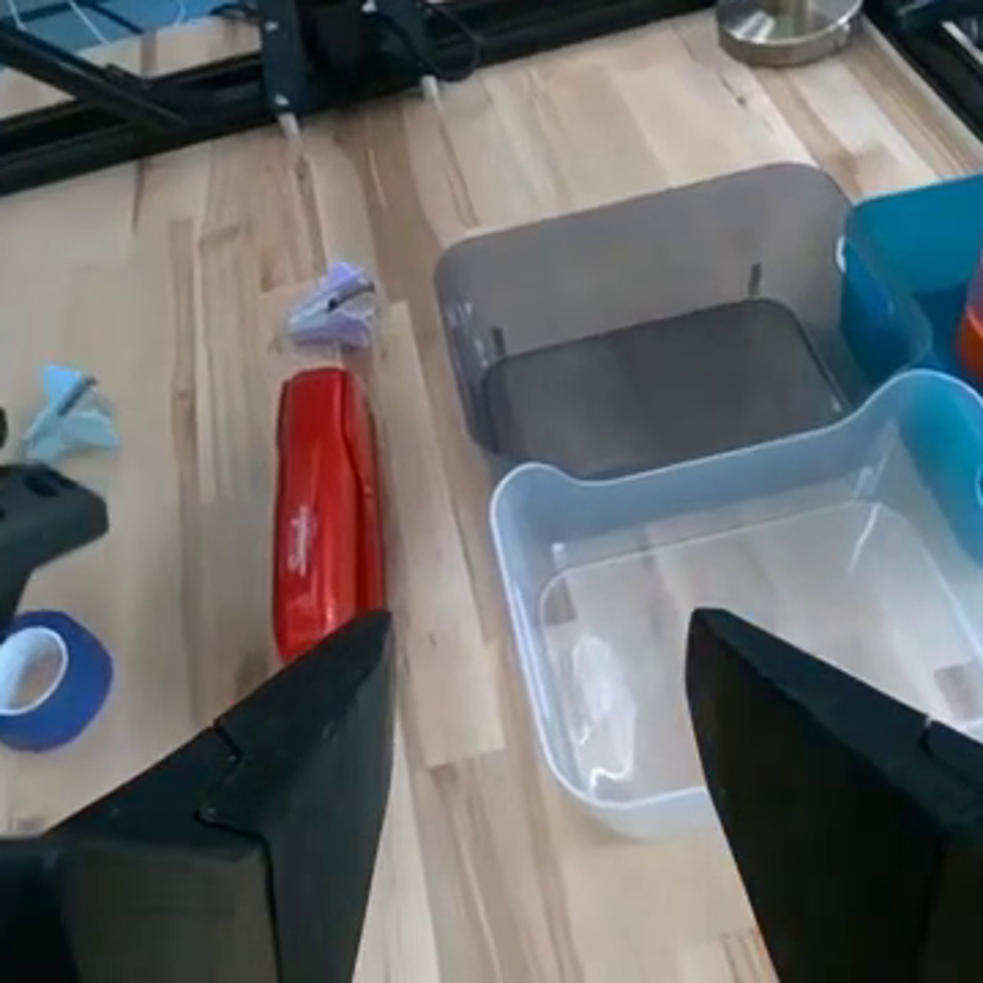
**Is the gripper more to the left than the blue roll is?**
No

